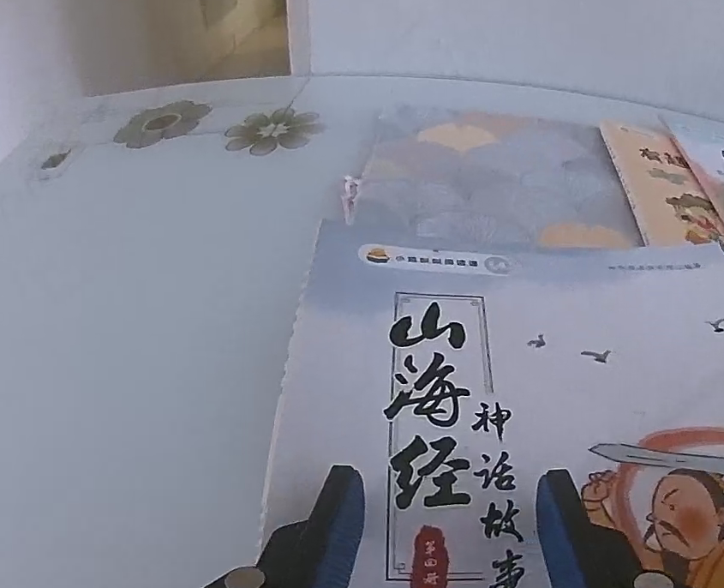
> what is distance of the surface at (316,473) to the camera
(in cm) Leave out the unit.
12.9
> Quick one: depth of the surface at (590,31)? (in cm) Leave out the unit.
40.4
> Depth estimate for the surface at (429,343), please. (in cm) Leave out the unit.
16.3
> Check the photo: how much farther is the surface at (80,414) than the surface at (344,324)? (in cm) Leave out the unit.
3.7
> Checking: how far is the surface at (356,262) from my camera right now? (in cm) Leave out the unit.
19.0
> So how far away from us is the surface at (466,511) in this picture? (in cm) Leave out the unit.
12.3
